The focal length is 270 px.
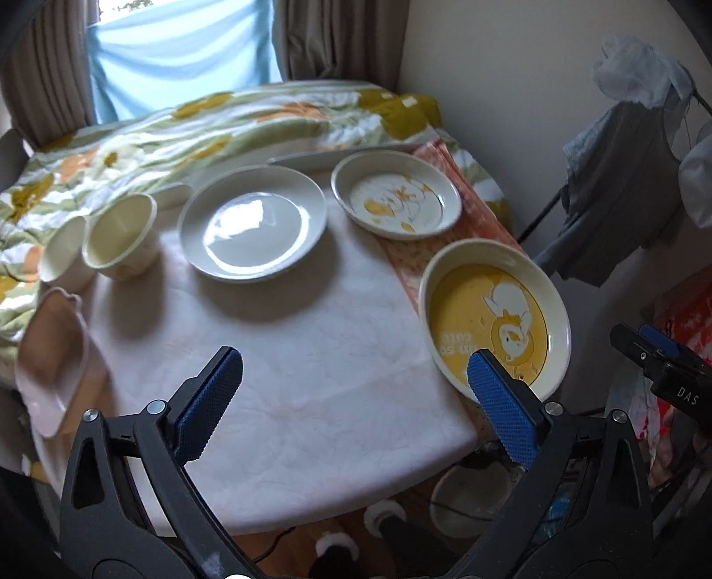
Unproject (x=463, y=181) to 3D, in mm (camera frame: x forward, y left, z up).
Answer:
(365, -156, 136)

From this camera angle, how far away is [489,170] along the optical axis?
2.947ft

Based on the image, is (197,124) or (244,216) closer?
(244,216)

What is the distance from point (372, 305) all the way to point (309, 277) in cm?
7.7

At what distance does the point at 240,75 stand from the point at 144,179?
33.87 inches

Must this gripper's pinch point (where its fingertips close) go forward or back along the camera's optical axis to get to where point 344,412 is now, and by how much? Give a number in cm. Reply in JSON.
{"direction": "forward", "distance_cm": 9.9}

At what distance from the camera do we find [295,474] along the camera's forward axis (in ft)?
0.619

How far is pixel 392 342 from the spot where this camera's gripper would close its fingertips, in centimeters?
15.7

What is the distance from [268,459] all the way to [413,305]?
22.0cm

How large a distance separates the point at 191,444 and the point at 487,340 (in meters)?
0.287

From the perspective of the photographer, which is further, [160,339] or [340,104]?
[340,104]

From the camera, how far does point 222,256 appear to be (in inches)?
11.77

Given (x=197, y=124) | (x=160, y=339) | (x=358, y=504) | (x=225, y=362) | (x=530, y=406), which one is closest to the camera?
(x=530, y=406)

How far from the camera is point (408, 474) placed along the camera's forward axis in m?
0.198

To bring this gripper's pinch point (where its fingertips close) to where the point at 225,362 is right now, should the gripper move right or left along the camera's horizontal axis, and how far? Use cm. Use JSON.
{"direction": "left", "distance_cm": 5.1}

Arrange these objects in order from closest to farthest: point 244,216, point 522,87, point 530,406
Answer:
point 530,406 < point 244,216 < point 522,87

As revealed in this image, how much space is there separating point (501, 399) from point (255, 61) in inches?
63.02

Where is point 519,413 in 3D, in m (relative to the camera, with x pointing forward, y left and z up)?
(0.068, -0.052, -0.045)

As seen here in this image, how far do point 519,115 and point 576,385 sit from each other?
0.929 metres

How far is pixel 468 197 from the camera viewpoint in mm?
359

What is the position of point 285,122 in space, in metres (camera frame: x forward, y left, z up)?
(0.679, 0.202, 0.430)

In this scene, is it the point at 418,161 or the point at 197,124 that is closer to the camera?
the point at 418,161

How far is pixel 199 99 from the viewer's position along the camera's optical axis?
914 millimetres

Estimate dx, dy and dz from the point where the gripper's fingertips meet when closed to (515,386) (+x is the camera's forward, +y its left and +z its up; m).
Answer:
(-0.051, -0.057, -0.005)

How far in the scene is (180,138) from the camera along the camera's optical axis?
0.748 meters

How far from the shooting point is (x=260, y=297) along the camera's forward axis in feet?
0.929

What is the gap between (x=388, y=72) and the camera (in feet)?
3.778
